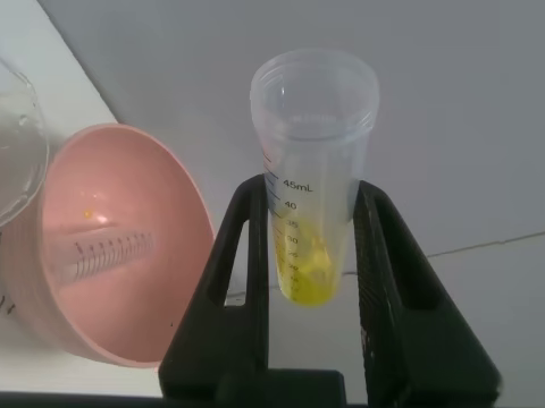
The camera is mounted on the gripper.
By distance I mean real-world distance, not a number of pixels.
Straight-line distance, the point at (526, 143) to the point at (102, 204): 335 millimetres.
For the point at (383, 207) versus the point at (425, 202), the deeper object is the point at (425, 202).
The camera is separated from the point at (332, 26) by 273 millimetres.
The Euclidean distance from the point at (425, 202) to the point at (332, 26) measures 179 millimetres.
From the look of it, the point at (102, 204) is 261 millimetres from the camera.
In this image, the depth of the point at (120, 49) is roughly 303 millimetres.
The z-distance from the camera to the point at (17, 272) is 178 millimetres.
